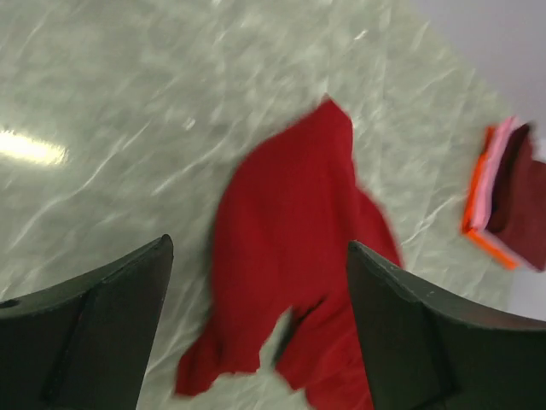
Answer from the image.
Where does the red cloth at x=293, y=208 sit laterally compared with the fingertips?
2.3 cm to the right

Forward distance along the gripper's pointing direction, fingertips to the red cloth at x=293, y=208?
10.7 cm

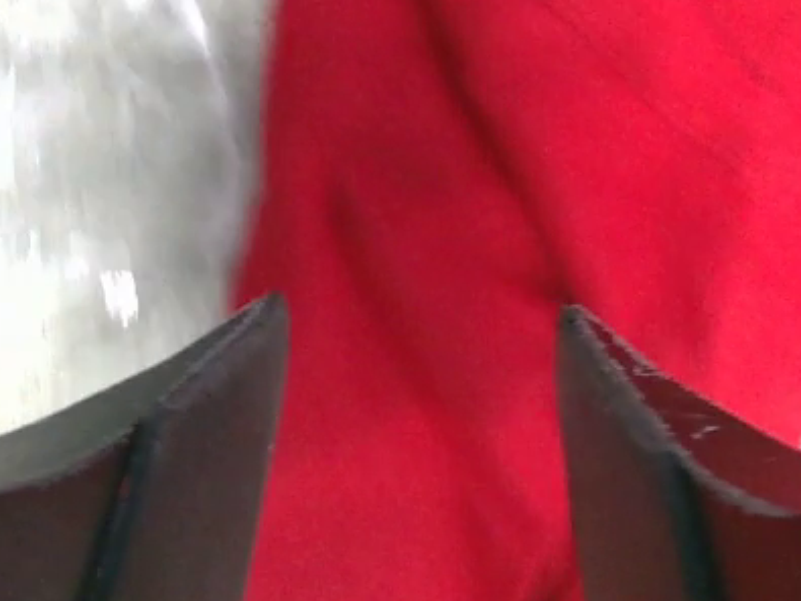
Where does the red cloth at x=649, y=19 sit laterally compared with the fingertips?
5.8 cm to the right

Forward distance along the gripper's pointing direction, fingertips to the red cloth?
9.8 cm

